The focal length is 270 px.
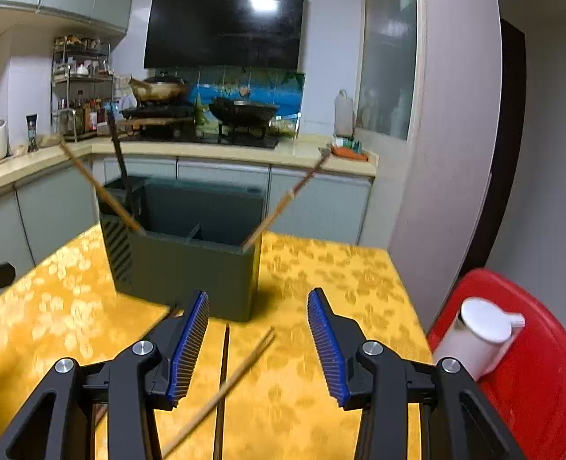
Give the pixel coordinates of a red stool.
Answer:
(536,378)

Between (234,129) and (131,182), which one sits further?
(234,129)

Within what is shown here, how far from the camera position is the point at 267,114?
1.13 metres

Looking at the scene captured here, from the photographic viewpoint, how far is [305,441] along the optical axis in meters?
0.20

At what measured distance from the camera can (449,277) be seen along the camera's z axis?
837 mm

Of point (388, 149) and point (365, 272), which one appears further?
point (388, 149)

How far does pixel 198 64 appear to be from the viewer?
1.19m

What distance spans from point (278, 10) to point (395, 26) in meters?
0.66

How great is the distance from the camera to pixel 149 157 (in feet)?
3.21

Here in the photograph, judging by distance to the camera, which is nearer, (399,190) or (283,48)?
(399,190)

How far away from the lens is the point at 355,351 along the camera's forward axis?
3.12 inches

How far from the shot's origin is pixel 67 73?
34.10 inches

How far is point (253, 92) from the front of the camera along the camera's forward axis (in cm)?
137.2

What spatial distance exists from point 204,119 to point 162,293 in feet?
4.43

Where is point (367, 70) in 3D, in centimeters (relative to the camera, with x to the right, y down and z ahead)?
(44.6, -80.7, 117.7)

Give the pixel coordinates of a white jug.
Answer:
[478, 338]

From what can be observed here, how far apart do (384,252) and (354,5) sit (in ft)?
4.73

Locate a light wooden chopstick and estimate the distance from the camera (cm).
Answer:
[225,387], 24.0 cm

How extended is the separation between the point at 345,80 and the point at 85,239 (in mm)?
1429

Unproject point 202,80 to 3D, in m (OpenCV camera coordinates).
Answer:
(-0.438, -0.853, 1.339)
